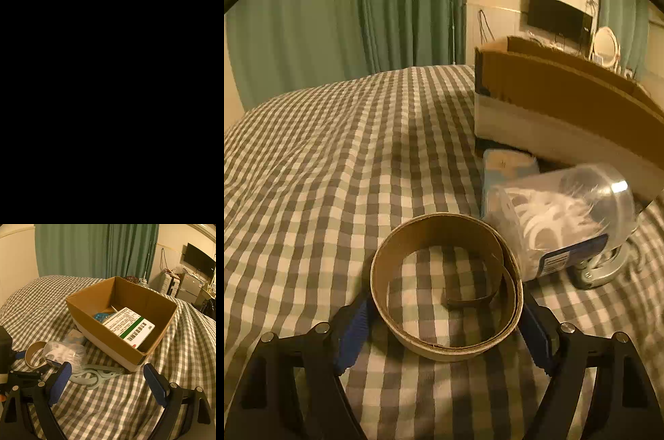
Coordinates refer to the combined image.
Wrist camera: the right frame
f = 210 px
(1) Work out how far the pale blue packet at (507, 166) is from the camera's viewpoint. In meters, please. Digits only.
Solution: 0.174
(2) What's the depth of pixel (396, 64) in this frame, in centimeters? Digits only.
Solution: 153.8
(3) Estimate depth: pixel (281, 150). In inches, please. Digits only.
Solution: 8.7
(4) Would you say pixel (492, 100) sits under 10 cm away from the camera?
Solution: no
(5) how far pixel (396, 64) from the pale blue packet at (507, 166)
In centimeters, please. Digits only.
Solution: 204.6
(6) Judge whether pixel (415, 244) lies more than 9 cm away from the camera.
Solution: yes
